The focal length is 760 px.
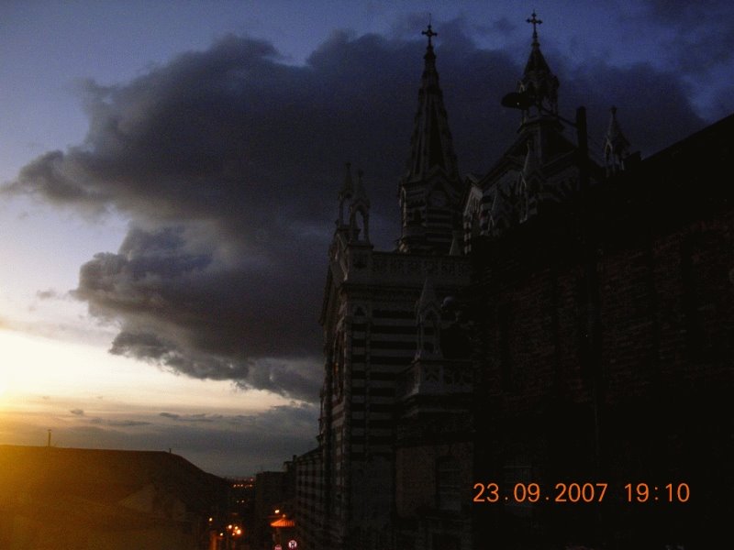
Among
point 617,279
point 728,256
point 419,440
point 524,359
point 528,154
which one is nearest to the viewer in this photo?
point 728,256

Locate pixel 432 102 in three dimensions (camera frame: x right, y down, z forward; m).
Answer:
(3.99, -10.51, 46.00)

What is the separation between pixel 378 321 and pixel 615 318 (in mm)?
18599

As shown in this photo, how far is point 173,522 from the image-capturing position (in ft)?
188

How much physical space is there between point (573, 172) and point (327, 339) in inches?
664

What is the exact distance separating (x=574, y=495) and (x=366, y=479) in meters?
16.3

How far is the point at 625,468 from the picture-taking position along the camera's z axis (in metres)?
14.7

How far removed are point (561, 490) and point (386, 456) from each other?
16.2 metres

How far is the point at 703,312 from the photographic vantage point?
44.8ft

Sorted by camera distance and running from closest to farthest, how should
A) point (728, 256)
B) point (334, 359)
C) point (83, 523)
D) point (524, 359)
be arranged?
point (728, 256)
point (524, 359)
point (334, 359)
point (83, 523)

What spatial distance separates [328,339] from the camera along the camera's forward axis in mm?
41844

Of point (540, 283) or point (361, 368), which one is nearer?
point (540, 283)

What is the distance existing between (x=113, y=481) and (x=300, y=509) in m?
31.3

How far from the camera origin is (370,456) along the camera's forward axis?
104 feet

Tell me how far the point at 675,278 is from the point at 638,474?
3.79 meters

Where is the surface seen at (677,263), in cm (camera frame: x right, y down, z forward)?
(585, -22, 1427)

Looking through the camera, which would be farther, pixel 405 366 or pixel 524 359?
pixel 405 366

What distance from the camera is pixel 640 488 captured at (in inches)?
561

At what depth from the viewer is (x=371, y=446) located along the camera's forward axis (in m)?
32.0

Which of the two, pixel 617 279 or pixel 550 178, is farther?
pixel 550 178

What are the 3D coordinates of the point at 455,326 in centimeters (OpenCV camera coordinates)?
(369, 216, 3150)

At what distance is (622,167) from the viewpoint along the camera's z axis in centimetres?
3694

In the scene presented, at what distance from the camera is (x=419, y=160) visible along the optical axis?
44.8 metres
